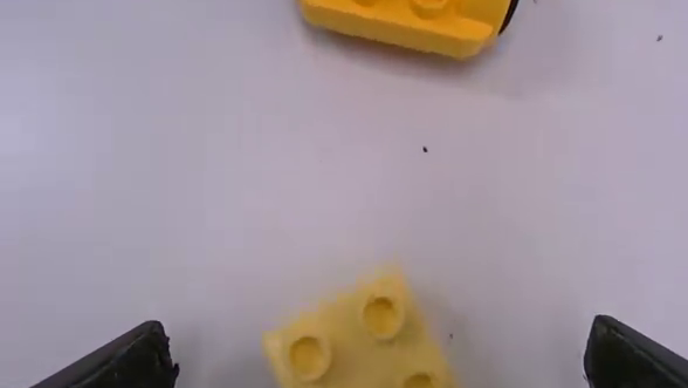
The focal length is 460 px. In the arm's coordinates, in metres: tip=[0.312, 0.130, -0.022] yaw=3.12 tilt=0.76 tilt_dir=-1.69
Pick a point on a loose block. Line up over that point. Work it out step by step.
Loose block: pixel (372, 371)
Spot straight below the gripper: (379, 345)
Offset right in the picture ≈ -0.002 m
Offset up in the picture ≈ -0.005 m
Picture right, in the arm's axes = (cos(yaw), sin(yaw)) = (cos(3.12), sin(3.12)) = (-1.000, 0.022)
Picture up, in the arm's axes = (-sin(yaw), cos(yaw)) = (-0.022, -1.000)
Move = offset right · picture right + offset up · picture up = -0.002 · (-1.000, 0.022) + (-0.005) · (-0.022, -1.000) = (0.002, 0.005) m
New position = tip + move = (0.312, 0.130) + (0.002, 0.005) = (0.314, 0.135) m
Distance to move = √(0.002² + 0.005²) = 0.005 m
Lined up before moving (within 0.02 m)? 0.005 < 0.02, so yes
